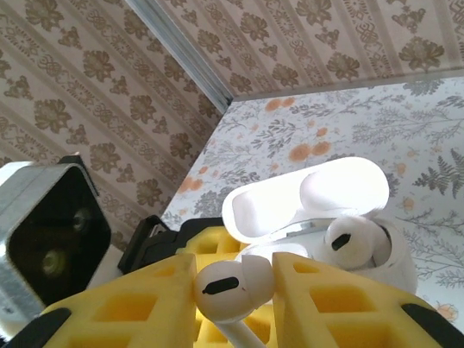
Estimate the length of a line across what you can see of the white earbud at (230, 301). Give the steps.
Physical size ≈ 1.8 cm
Endpoints: (196, 301), (266, 301)
Apparent size = 266 - 196 = 70 px
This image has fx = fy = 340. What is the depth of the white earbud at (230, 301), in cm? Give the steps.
Distance = focal length * physical size / apparent size = 340 * 1.8 / 70 = 8.7 cm
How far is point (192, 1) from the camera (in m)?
0.720
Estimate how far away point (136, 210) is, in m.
0.772
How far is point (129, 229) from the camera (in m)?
0.760
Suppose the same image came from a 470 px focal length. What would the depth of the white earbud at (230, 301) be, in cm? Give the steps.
Distance = focal length * physical size / apparent size = 470 * 1.8 / 70 = 12.1 cm
